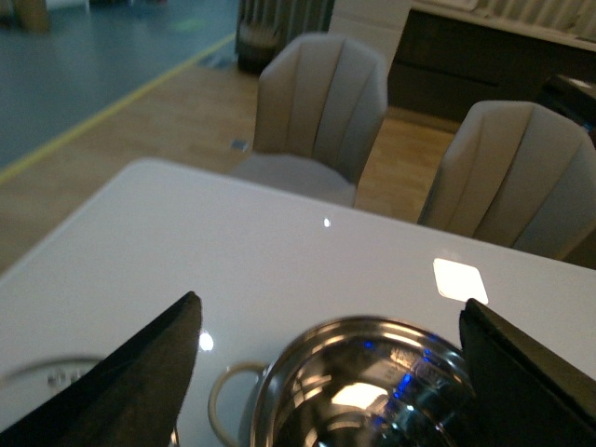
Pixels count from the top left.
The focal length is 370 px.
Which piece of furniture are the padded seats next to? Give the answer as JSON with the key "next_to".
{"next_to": "white table"}
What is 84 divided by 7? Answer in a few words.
12
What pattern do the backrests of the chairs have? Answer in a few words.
vertical channels or panels
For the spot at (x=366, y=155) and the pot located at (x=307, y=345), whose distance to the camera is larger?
The spot at (x=366, y=155)
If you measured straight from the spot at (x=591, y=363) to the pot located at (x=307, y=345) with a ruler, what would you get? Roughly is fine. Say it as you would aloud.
Fifty-one centimetres
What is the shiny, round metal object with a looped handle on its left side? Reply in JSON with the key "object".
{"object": "pot"}
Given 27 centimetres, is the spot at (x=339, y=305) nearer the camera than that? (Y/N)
N
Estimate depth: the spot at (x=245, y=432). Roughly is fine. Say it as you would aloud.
Twenty-eight centimetres
